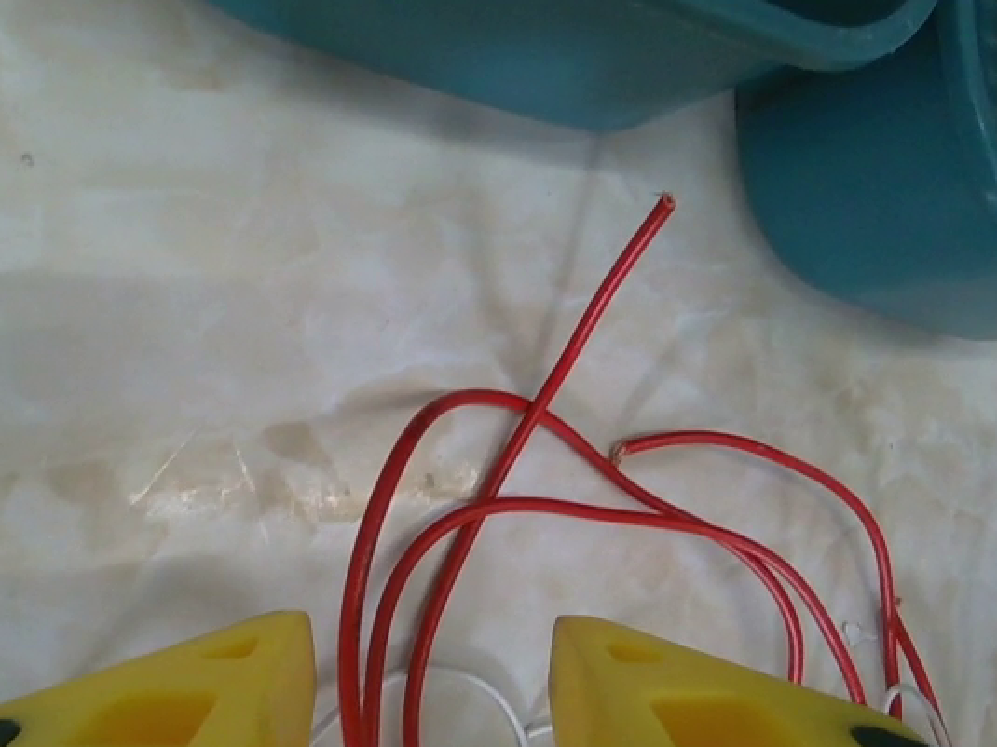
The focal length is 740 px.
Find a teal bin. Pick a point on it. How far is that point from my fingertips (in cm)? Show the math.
Where the fingertips would meet: at (433, 649), depth ≈ 9.4 cm
Teal bin: at (599, 30), depth ≈ 11.6 cm
Ahead = object depth - fingertip depth = 11.6 - 9.4 = 2.2 cm
Right of the fingertips ≈ 2.6 cm
Down from the fingertips ≈ -9.0 cm
Total distance = √(ahead² + right² + down²) = √(2.2² + 2.6² + (-9.0)²) = 9.6 cm
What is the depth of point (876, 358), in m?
0.23
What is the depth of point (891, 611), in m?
0.21
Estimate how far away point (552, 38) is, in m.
0.12
